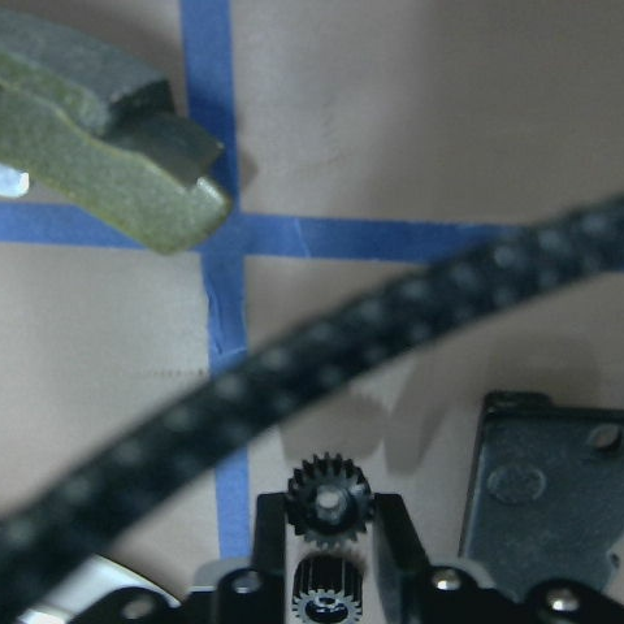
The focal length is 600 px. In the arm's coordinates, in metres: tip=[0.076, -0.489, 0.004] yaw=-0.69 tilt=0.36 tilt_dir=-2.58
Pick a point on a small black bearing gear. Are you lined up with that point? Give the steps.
Small black bearing gear: at (329, 492)
Where the gripper would land: (328, 530)
Offset right in the image ≈ 0.000 m
Offset up in the image ≈ 0.016 m
Image right, in the arm's axes = (cos(yaw), sin(yaw)) = (cos(-0.69), sin(-0.69)) = (0.771, -0.637)
Image up, in the arm's axes = (-sin(yaw), cos(yaw)) = (0.637, 0.771)
Move = offset right · image right + offset up · image up = 0.000 · (0.771, -0.637) + 0.016 · (0.637, 0.771) = (0.010, 0.012) m
New position = tip + move = (0.076, -0.489) + (0.010, 0.012) = (0.086, -0.477) m
Length of the move = √(0.010² + 0.012²) = 0.016 m
Lined up (within 0.02 m)? 0.016 < 0.02, so yes
